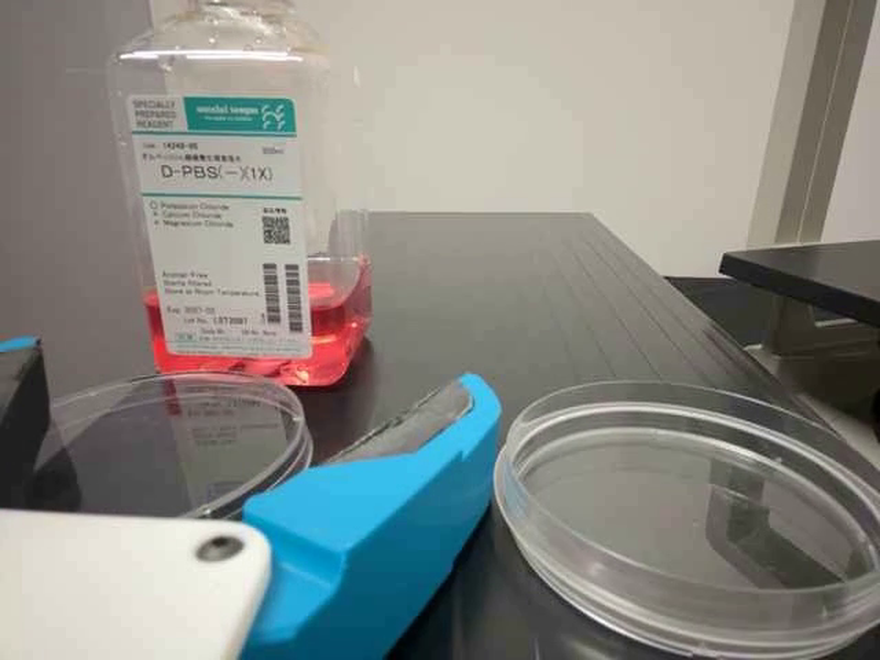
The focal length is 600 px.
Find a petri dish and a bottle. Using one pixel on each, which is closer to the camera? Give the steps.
Petri dish: at (704, 521), depth ≈ 14.7 cm
Bottle: at (255, 267), depth ≈ 20.3 cm
Depths: 14.7 < 20.3
Answer: petri dish
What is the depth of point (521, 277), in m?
0.297
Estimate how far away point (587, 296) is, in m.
0.272
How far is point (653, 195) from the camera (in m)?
0.801
